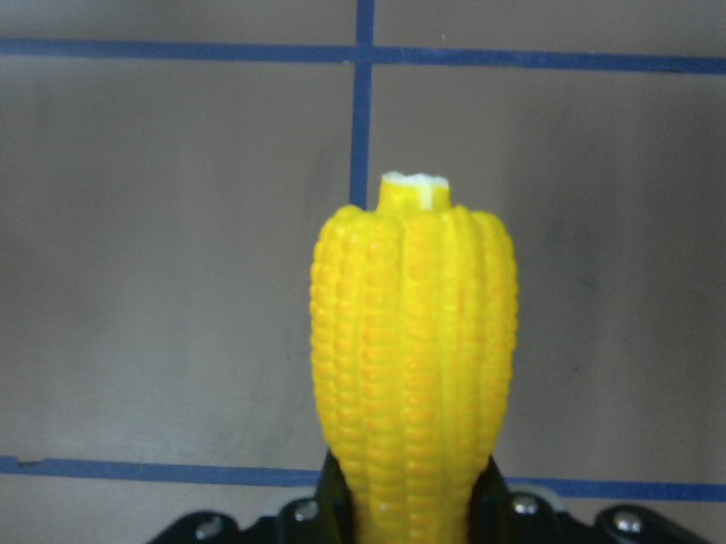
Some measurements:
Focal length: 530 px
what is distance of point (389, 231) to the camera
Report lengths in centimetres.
~12.3 centimetres
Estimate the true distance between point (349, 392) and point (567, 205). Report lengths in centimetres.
~21.5 centimetres
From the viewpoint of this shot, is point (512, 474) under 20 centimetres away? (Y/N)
Y
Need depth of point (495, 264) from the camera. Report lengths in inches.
~4.8 inches
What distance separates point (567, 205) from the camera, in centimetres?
~29.3 centimetres
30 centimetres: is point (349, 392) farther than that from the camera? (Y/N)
N
